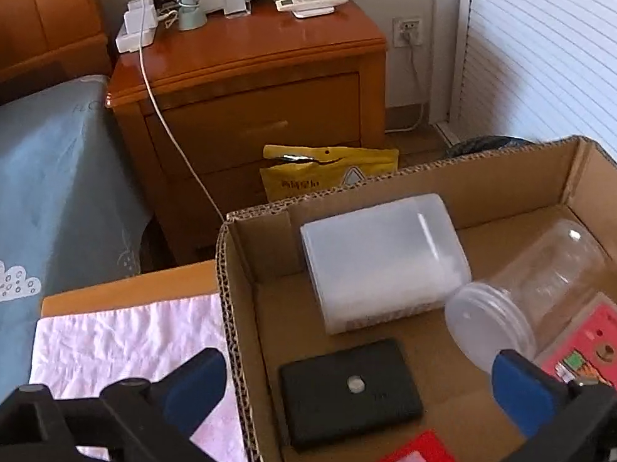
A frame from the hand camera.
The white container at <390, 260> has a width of 8.2 cm.
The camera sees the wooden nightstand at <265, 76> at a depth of 70.4 cm.
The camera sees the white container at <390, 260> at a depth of 24.8 cm.
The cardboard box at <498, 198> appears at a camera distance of 30.6 cm.
